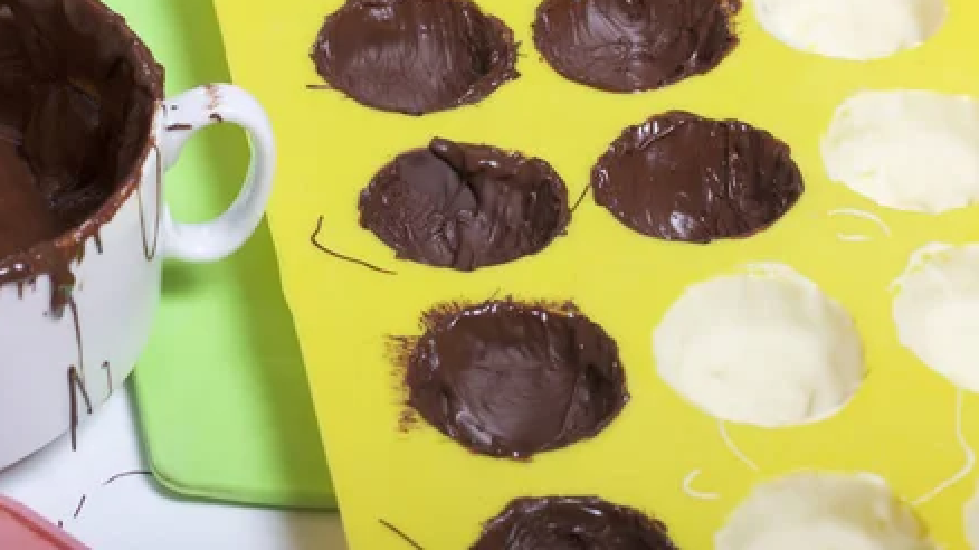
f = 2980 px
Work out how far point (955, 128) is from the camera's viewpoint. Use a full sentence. Along the camera's viewing axis, point (955, 128) is 67.6 cm out.
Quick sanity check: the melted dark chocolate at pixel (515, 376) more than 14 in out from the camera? Yep
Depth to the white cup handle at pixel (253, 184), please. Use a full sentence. From the viewpoint of this photo, the white cup handle at pixel (253, 184) is 62.4 cm away.
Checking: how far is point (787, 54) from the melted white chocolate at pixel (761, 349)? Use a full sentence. Point (787, 54) and the melted white chocolate at pixel (761, 349) are 8.1 cm apart.
